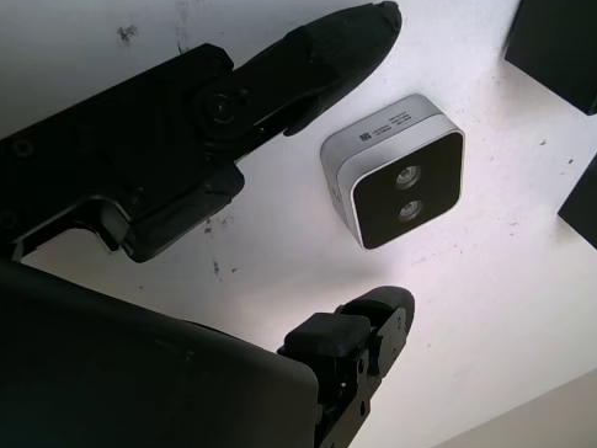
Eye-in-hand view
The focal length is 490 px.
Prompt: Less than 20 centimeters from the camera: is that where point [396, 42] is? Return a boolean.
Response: true

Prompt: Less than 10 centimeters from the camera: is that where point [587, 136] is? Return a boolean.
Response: false

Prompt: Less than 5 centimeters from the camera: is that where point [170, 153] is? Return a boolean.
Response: false

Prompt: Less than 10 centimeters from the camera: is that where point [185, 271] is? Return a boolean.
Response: false

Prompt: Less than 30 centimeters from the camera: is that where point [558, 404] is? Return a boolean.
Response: false

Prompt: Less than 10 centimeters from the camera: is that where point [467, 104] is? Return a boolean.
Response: false

